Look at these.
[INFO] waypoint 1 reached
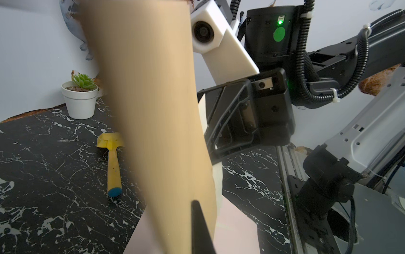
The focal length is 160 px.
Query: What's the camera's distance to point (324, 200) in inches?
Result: 14.9 inches.
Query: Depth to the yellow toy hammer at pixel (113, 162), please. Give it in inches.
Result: Approximately 13.0 inches.
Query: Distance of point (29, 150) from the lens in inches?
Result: I'd say 12.7 inches.
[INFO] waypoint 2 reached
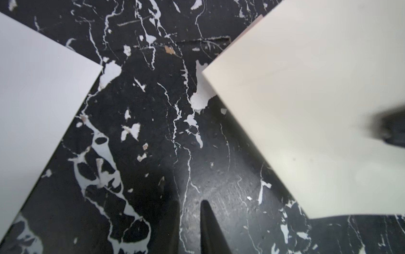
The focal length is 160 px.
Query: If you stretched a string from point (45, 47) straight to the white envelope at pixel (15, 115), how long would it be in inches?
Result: I get 1.8 inches.
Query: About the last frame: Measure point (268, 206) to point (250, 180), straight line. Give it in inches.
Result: I'd say 1.0 inches.
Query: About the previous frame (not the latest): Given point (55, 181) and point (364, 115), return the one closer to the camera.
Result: It looks like point (55, 181) is nearer.
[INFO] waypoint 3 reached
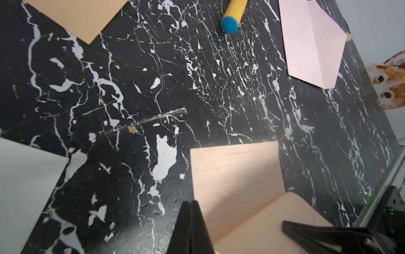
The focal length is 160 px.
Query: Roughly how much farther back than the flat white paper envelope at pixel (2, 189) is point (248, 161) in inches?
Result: Depth difference is 4.3 inches.
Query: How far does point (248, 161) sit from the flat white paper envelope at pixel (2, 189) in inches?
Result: It's about 8.7 inches.
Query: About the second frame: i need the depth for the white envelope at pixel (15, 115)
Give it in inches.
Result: Maybe 3.5 inches.
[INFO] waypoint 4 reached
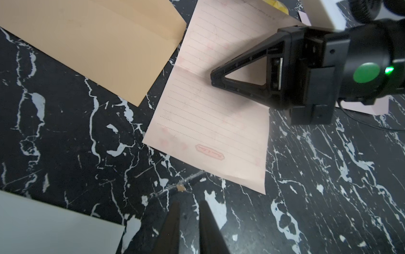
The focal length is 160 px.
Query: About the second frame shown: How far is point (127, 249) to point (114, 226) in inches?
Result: They're about 0.6 inches apart.
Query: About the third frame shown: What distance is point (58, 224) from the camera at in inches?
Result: About 4.5 inches.
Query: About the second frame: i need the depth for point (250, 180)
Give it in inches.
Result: That's 5.6 inches.
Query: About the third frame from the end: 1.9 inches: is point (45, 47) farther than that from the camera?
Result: yes
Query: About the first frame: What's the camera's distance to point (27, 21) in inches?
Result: 14.0 inches from the camera.
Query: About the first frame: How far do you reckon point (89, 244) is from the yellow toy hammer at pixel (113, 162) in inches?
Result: Approximately 11.1 inches.
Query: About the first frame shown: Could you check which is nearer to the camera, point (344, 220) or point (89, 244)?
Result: Point (89, 244), it seems.
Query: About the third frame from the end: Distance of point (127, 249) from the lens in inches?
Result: 4.1 inches, roughly.
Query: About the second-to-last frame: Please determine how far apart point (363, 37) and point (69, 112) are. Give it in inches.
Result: About 28.7 inches apart.
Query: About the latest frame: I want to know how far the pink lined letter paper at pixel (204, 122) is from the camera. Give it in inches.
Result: Looks like 7.2 inches.
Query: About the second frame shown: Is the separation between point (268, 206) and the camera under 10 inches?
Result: yes
